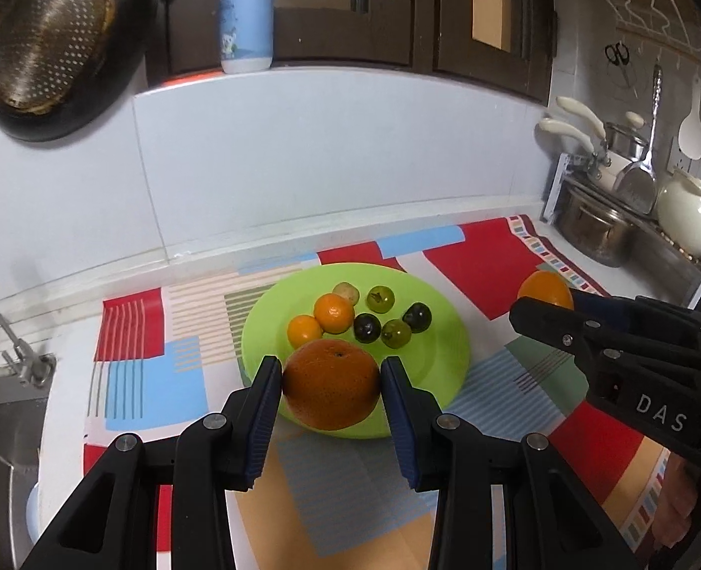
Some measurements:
Question: In terms of distance to the camera, which is greater: pixel [318, 358] or pixel [289, 138]? Return JSON.
Answer: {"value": "pixel [289, 138]"}

Question: Pixel [299, 82] is how far from pixel [423, 294] (mm)? Return JSON.
Answer: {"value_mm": 272}

Question: Tell me how far into the scene pixel [299, 82] sits, measured from the camera. Measure in mm. Return JSON.
Answer: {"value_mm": 275}

